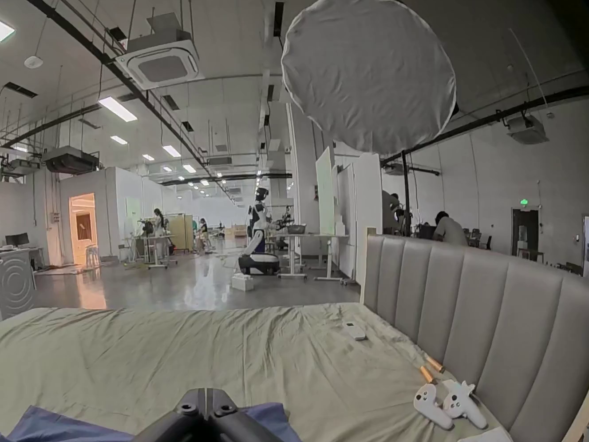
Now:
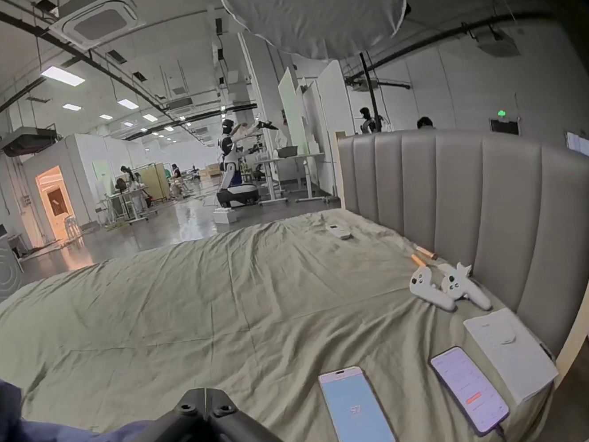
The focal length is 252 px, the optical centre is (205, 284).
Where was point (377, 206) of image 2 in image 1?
[395, 309]
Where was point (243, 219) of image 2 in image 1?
[259, 288]
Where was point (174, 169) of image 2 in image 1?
[201, 222]
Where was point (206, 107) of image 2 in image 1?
[243, 169]
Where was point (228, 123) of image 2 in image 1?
[262, 191]
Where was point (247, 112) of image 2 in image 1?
[281, 181]
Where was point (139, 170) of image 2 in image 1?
[168, 217]
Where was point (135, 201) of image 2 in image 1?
[158, 247]
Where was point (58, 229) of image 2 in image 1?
[78, 254]
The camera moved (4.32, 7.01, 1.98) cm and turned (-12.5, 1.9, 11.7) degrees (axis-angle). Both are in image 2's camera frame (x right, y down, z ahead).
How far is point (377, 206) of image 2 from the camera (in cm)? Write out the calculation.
Same point in image 1: (395, 309)
Lens distortion: too large to triangulate
Estimated depth ≈ 77.6 cm
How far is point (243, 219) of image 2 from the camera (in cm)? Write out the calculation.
Same point in image 1: (259, 288)
Lens distortion: small
With the camera's turn undone = (259, 288) rotated by (12.5, -1.9, -11.7) degrees = (246, 222)
Shift in x = 246 - 243 = 3 px, too small to triangulate
Estimated depth ≈ 334.7 cm
